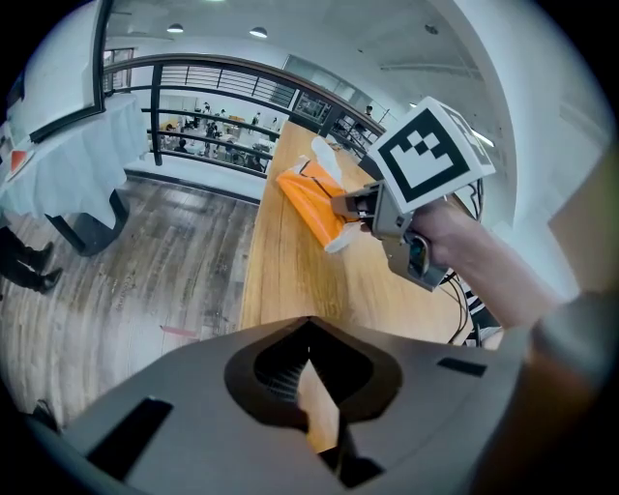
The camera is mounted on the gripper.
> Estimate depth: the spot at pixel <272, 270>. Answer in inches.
6.7
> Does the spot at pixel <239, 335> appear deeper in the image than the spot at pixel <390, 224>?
No.
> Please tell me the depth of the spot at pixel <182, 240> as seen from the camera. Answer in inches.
30.9
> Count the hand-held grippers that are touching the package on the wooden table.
There is one gripper touching the package.
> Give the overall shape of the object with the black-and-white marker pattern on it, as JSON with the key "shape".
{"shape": "cube"}
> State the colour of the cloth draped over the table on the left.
White or pale grey
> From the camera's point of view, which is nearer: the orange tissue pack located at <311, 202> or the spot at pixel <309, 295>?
spot at pixel <309, 295>
